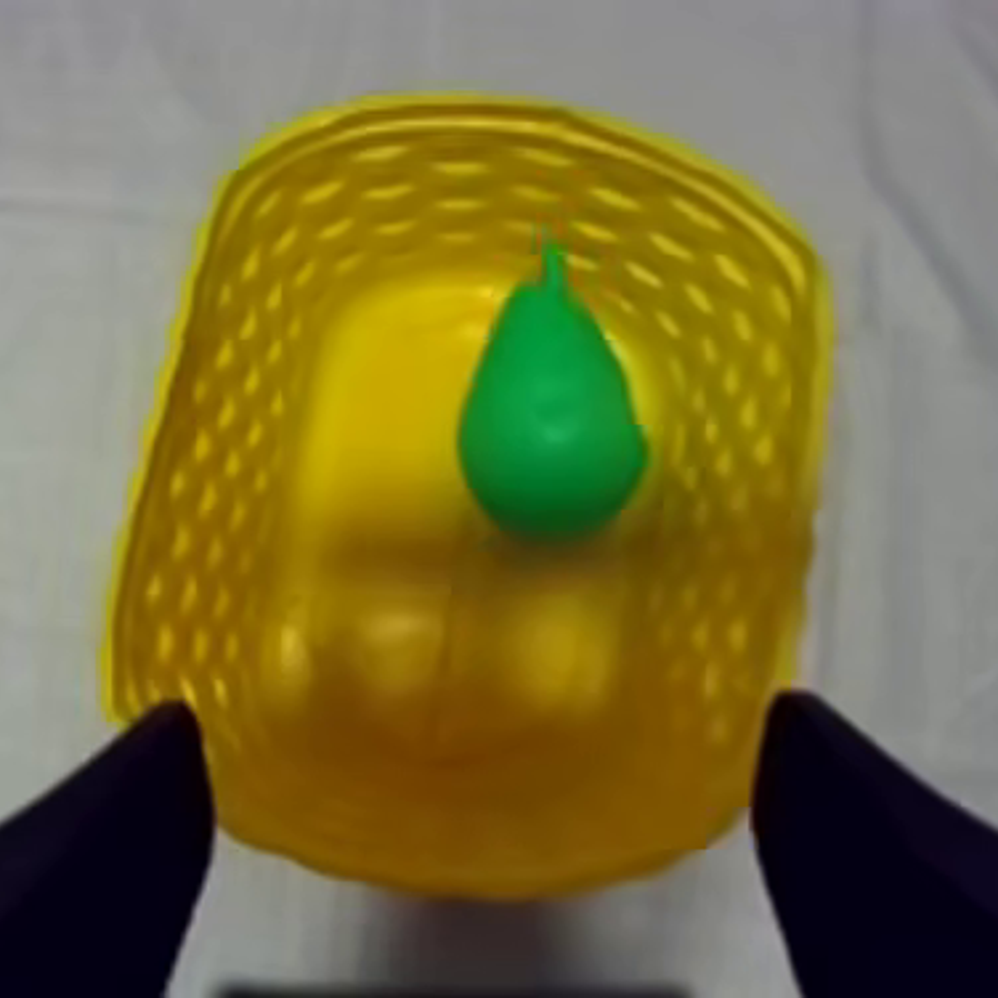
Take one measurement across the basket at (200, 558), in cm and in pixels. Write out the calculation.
True size ~ 17.5 cm
Opposite edges: (150, 423), (807, 574)
Apparent size = sqrt((807 - 150)**2 + (574 - 423)**2) = 674 px
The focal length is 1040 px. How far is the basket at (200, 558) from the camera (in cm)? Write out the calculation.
Depth = focal length * true size / apparent size = 1040 * 17.5 / 674 = 27.0 cm
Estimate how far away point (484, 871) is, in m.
0.26
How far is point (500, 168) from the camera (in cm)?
29.9
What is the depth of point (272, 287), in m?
0.31
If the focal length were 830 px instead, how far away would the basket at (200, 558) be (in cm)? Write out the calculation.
Depth = focal length * true size / apparent size = 830 * 17.5 / 674 = 21.6 cm
